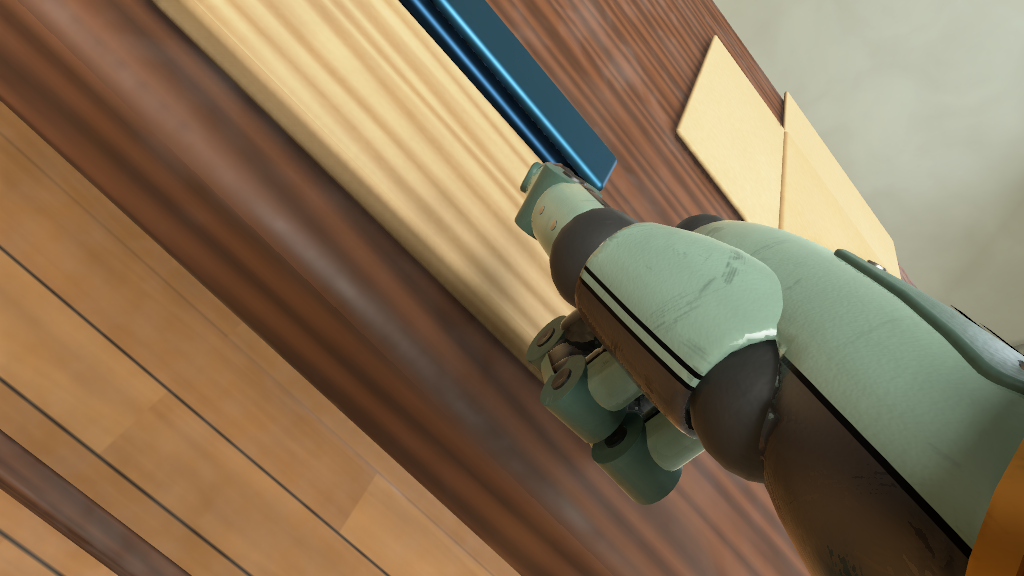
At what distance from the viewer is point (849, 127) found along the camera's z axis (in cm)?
259.0

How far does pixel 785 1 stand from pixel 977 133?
0.928 meters

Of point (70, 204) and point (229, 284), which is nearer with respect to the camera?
point (229, 284)

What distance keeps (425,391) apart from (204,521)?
0.822 meters

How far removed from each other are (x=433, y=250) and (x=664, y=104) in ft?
0.884

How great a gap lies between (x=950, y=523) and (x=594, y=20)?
0.375 m

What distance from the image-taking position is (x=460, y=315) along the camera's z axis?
0.638 ft

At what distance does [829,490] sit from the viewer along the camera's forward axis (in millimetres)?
59

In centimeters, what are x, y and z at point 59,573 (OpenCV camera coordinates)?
(-52.8, 33.3, 71.7)

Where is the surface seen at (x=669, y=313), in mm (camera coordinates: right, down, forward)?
(21, 3, 83)

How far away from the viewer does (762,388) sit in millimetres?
73

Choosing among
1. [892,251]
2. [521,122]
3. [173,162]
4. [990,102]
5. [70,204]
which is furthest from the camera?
[990,102]

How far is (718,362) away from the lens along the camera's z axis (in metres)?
0.078

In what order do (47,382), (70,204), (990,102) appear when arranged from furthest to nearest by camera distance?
(990,102), (70,204), (47,382)

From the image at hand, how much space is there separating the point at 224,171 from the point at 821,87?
9.357ft

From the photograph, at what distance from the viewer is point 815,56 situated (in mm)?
2483

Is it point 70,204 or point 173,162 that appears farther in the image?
point 70,204

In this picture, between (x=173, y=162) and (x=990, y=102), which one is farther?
(x=990, y=102)

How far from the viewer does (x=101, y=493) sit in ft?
2.545

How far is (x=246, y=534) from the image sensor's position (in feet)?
2.851

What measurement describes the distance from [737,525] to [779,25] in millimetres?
2680

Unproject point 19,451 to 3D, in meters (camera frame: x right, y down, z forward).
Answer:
(-0.453, 0.150, 0.565)

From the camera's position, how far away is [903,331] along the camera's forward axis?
6.6cm
